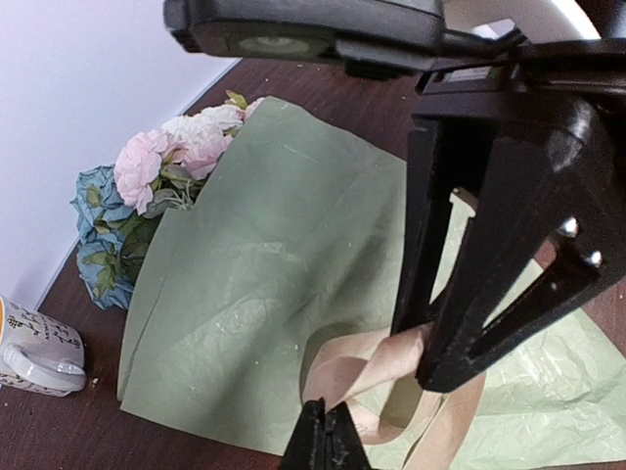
* **front-most of the spot at pixel (178, 73), the spot at pixel (58, 365):** The spot at pixel (58, 365).
* **the spot at pixel (515, 174) range from camera:** 6 centimeters.
* **farther object (the spot at pixel (557, 174) | the spot at pixel (372, 445)):** The spot at pixel (372, 445).
